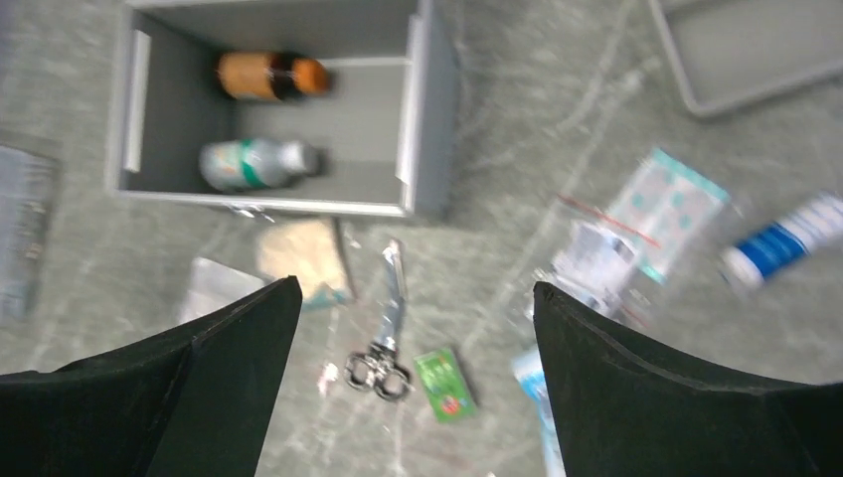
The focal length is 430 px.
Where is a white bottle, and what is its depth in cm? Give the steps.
Position in the image: (247, 164)
Edges: (200, 168), (317, 159)
Apparent span = sqrt((317 - 200)**2 + (168 - 159)**2) = 117 px
Actual span ~ 11.0 cm
Distance = focal length * actual span / apparent span = 430 * 11.0 / 117 = 40.4 cm
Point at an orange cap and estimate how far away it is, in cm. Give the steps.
Position in the image: (308, 70)
Edges: (293, 76), (328, 76)
Apparent span = 328 - 293 = 35 px
Actual span ~ 3.2 cm
Distance = focal length * actual span / apparent span = 430 * 3.2 / 35 = 39.3 cm
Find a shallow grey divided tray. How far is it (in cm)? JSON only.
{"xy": [379, 124], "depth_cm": 41.2}
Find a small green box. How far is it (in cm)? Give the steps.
Position in the image: (437, 368)
Edges: (431, 353), (459, 419)
Apparent span = sqrt((459 - 431)**2 + (419 - 353)**2) = 72 px
Actual span ~ 6.0 cm
Distance = focal length * actual span / apparent span = 430 * 6.0 / 72 = 35.8 cm
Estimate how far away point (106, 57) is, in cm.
49.7
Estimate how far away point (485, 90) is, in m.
0.389
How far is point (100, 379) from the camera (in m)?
0.063
